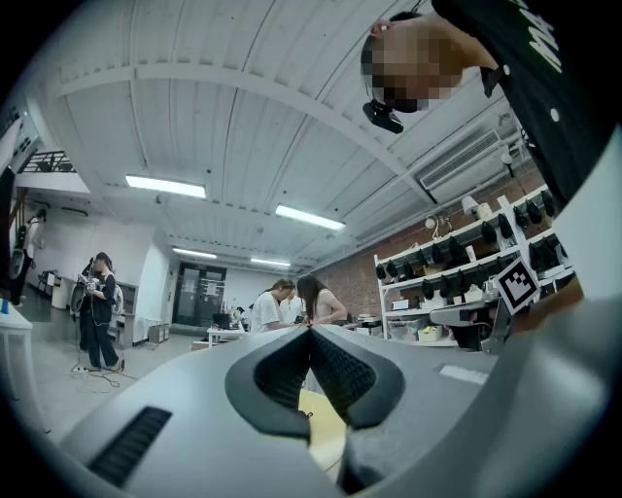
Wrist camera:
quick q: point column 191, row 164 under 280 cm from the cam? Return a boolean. true
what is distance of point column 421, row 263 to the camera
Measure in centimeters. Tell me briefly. The distance between the lens and point column 421, row 263 is 185.6 cm.
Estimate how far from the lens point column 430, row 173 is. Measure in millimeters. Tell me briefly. From the lens, point column 430, row 173 is about 1671 mm away.
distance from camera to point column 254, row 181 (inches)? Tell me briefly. Point column 254, row 181 is at a depth of 82.9 in.
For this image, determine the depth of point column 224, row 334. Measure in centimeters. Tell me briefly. The camera sees point column 224, row 334 at a depth of 208.6 cm.
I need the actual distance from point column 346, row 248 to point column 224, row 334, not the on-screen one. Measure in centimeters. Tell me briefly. As the crow flies, point column 346, row 248 to point column 224, row 334 is 382.5 cm.
